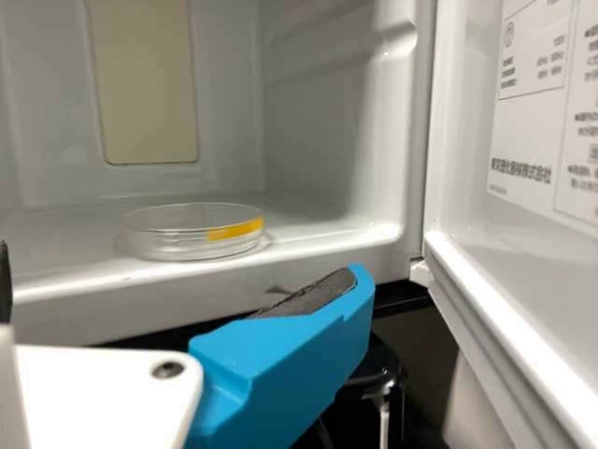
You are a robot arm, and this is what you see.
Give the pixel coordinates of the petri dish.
188,247

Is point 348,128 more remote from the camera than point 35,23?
No.

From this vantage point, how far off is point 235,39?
About 43.5 centimetres.

